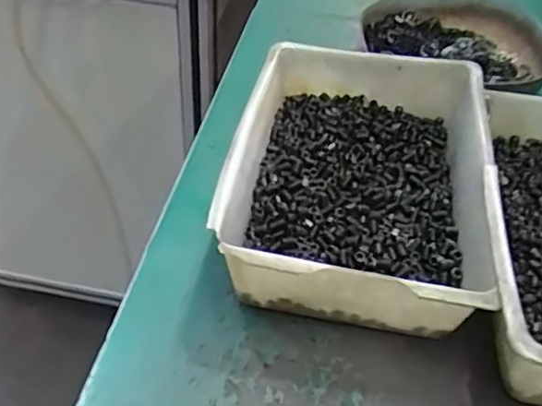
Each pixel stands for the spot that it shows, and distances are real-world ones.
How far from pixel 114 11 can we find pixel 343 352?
0.542 m

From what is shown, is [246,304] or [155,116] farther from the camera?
[155,116]

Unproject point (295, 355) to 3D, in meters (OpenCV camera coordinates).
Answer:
(0.012, 0.075, 0.292)

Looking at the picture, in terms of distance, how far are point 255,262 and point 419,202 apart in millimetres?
128

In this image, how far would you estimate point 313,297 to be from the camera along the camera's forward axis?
11.35 inches

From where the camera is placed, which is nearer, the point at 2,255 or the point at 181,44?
the point at 181,44

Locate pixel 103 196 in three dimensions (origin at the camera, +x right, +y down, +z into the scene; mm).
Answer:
(-235, -10, 843)

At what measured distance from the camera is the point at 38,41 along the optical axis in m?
0.723

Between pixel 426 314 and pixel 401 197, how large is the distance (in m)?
0.091

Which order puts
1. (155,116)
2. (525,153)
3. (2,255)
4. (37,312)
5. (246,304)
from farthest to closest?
(37,312), (2,255), (155,116), (525,153), (246,304)

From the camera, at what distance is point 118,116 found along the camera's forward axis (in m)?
0.789

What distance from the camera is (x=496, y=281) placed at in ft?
0.857

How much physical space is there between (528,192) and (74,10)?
0.565 m

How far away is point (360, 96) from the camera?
41.1cm

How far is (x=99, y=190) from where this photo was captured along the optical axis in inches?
33.02

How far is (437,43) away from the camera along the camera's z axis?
0.492 m

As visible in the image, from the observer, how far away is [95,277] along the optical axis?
3.276ft

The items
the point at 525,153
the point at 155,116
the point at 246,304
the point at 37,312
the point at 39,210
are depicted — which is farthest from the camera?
the point at 37,312

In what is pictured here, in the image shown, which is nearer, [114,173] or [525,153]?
[525,153]

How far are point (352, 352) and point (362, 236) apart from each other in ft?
0.201

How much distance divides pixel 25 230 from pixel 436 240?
31.39 inches

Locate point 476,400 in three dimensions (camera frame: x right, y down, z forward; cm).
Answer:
(9.6, 9.2, 27.8)

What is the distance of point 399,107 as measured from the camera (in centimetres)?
40.8
